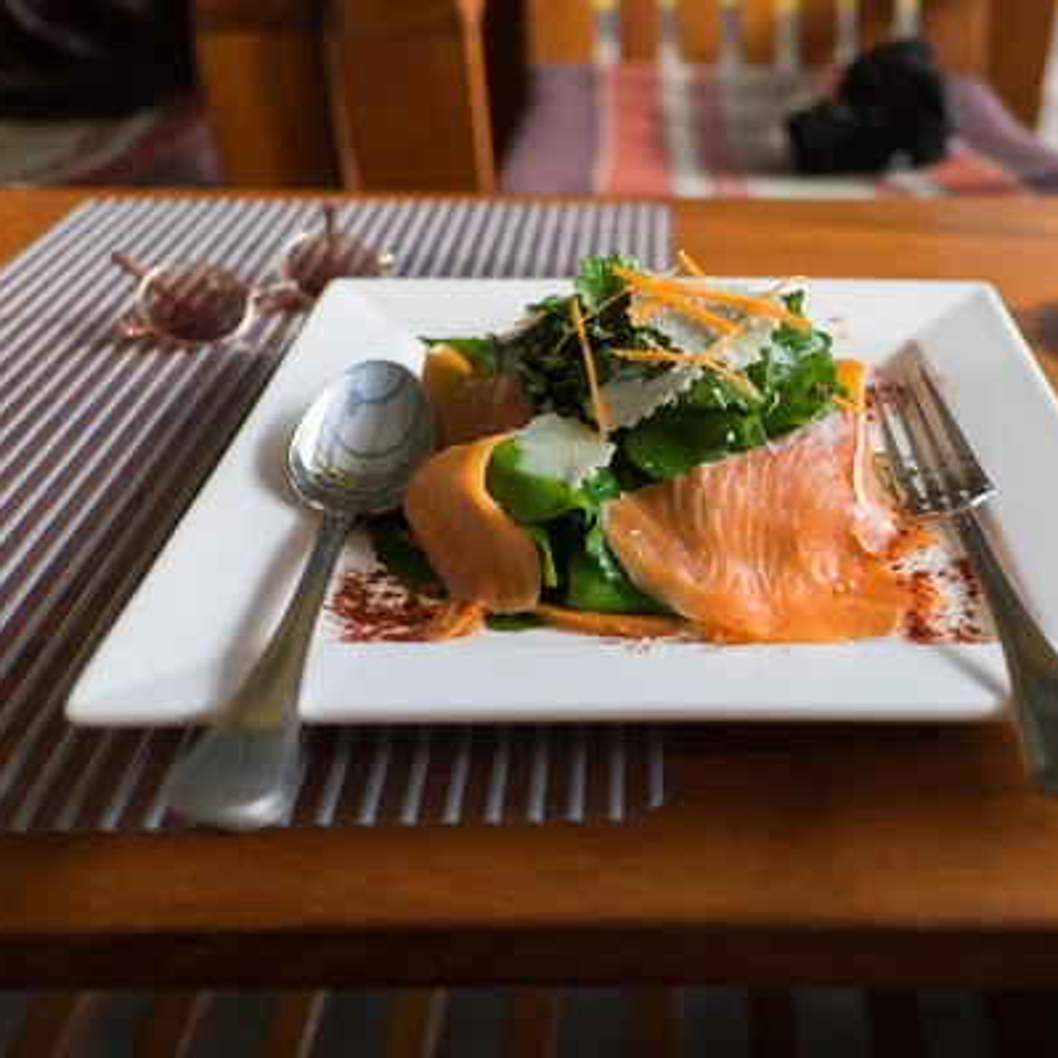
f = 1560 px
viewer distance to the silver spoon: 0.432 meters
